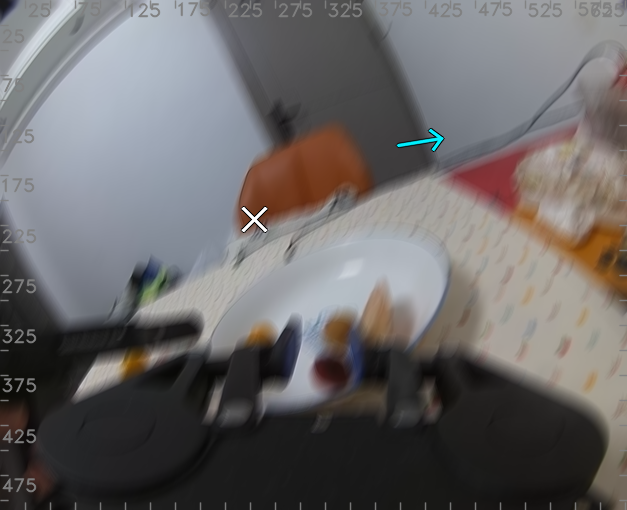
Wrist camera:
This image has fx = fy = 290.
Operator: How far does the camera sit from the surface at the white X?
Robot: It's roughly 94 cm from the lens.
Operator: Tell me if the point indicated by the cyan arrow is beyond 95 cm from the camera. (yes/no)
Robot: Yes.
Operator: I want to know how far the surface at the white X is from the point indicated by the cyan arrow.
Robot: 111 cm or so.
